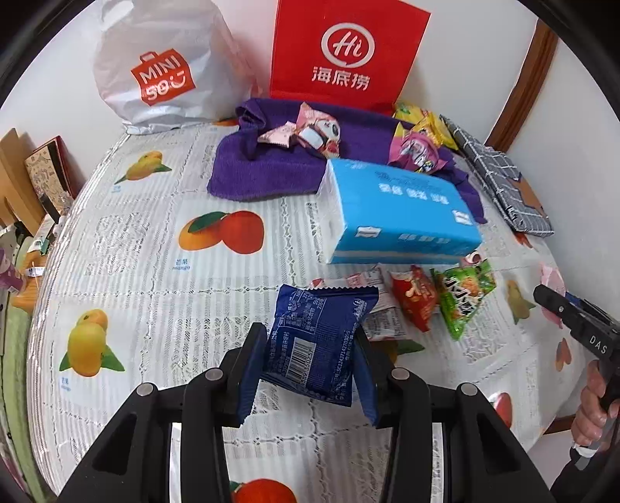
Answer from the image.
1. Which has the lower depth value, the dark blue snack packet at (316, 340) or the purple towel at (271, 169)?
The dark blue snack packet.
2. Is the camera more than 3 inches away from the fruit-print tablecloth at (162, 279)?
Yes.
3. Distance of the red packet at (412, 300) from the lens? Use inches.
About 6.7 inches.
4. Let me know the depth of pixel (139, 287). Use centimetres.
About 17.1 centimetres.
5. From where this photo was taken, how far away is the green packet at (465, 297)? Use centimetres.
About 17.7 centimetres.
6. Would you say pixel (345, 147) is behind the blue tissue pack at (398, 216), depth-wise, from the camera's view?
Yes.
